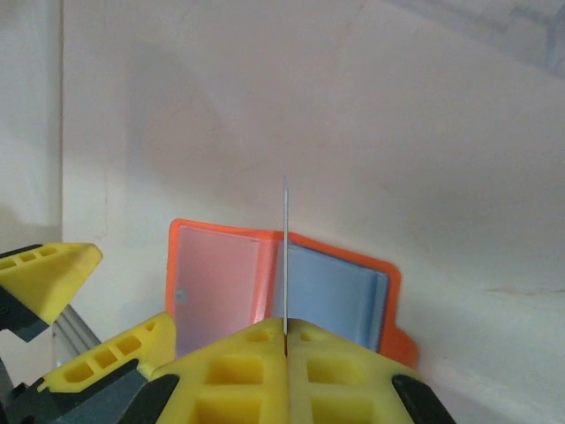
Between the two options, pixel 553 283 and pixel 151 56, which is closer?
pixel 553 283

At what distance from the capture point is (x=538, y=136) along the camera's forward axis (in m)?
0.125

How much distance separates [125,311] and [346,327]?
31.2 centimetres

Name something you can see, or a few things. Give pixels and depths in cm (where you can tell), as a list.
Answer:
- open holder (282, 278)
- dark card (330, 293): 18.7 cm

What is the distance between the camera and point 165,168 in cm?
32.0

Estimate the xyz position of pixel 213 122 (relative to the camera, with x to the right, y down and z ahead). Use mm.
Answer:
(-52, -69, 266)

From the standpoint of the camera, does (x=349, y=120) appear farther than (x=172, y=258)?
No

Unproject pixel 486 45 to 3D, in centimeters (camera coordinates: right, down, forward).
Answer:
(8.1, -6.5, 13.5)

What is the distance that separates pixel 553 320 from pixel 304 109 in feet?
0.498

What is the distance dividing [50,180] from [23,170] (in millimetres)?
43

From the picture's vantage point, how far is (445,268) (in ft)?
0.490

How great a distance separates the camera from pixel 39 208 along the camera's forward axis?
1.955 feet

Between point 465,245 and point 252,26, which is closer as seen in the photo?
point 465,245

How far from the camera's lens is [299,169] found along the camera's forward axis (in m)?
0.206

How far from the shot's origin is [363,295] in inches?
6.83

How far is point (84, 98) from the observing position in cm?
47.9

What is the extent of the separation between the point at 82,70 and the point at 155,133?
0.250 meters

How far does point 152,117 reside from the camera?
0.337 meters
